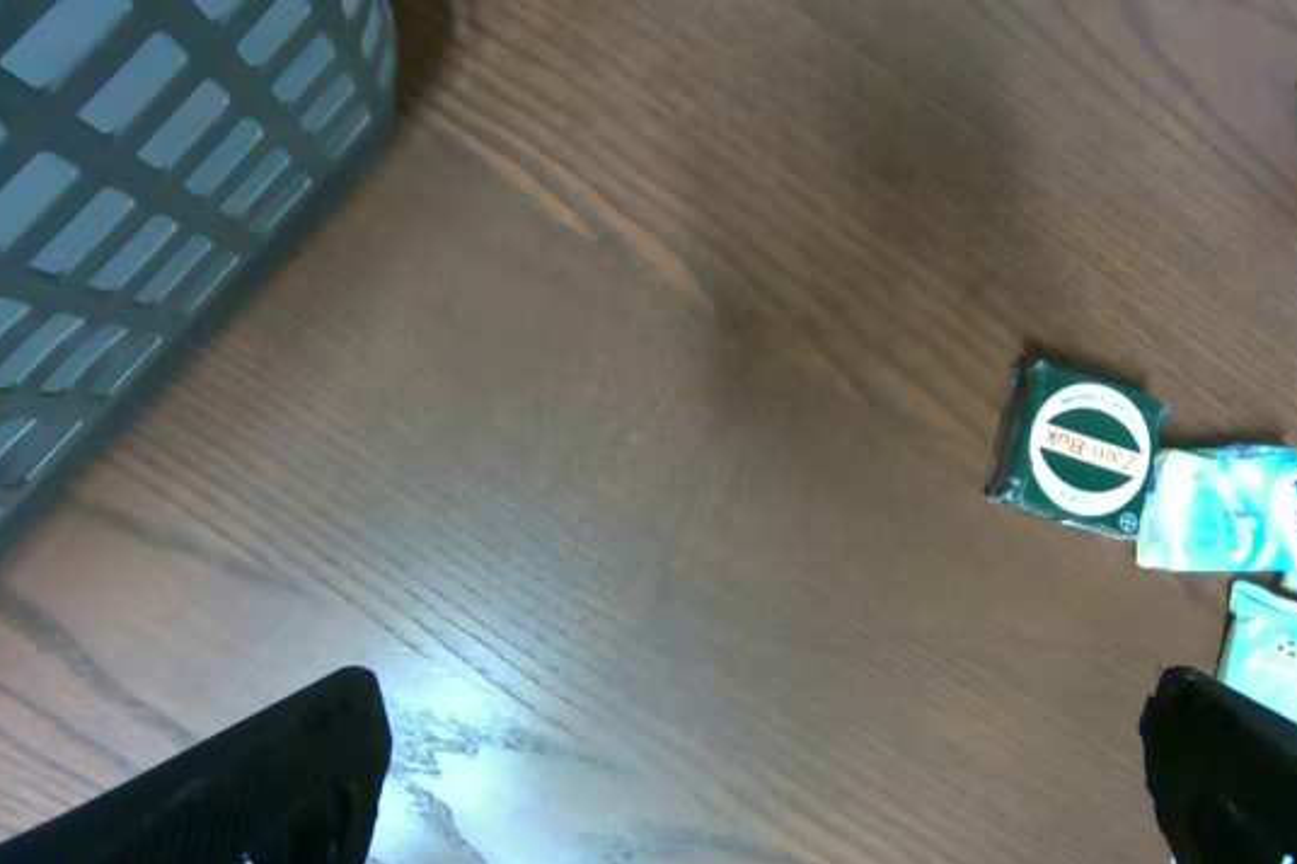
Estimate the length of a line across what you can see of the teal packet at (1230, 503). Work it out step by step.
Real size ≈ 5.2 cm
Edges: (1230, 448), (1230, 569)
Size in pixels = 569 - 448 = 121 px
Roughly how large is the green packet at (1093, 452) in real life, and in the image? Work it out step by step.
Real size ≈ 6.4 cm
Edges: (1001, 429), (1148, 467)
Size in pixels = √((1148 - 1001)² + (467 - 429)²) = 152 px
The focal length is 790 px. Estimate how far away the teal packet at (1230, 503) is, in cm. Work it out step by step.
Distance from the camera = focal length · real size / size in pixels = 790 · 5.2 / 121 = 34.0 cm
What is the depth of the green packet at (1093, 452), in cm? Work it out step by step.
Distance from the camera = focal length · real size / size in pixels = 790 · 6.4 / 152 = 33.3 cm
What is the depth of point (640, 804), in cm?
31.7
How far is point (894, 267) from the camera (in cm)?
35.2
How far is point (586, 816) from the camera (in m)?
0.314
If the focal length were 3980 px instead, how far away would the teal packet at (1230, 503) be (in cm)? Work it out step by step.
Distance from the camera = focal length · real size / size in pixels = 3980 · 5.2 / 121 = 171.0 cm
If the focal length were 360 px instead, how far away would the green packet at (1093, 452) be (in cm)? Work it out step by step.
Distance from the camera = focal length · real size / size in pixels = 360 · 6.4 / 152 = 15.2 cm
